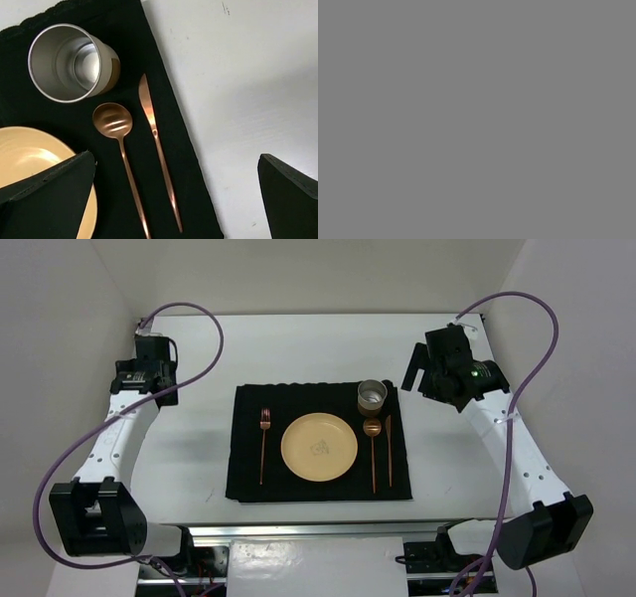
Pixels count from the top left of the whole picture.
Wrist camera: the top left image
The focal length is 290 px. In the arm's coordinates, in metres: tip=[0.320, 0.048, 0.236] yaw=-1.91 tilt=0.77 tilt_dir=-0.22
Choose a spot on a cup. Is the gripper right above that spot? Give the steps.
Cup: at (71, 65)
Going straight down, the gripper lands at: (201, 119)
Gap right in the image ~ -0.160 m
Gap up in the image ~ 0.066 m
Image right, in the arm's axes = (cos(yaw), sin(yaw)) = (cos(-1.91), sin(-1.91)) = (-0.333, -0.943)
Image up, in the arm's axes = (-sin(yaw), cos(yaw)) = (0.943, -0.333)
Move = gap right * image right + gap up * image up = -0.160 * (-0.333, -0.943) + 0.066 * (0.943, -0.333) = (0.116, 0.129) m
Target = tip + move = (0.320, 0.048) + (0.116, 0.129) = (0.436, 0.177) m
Length of the move = sqrt(0.116**2 + 0.129**2) = 0.173 m
Lined up (within 0.02 m)? 0.173 >= 0.02, so no
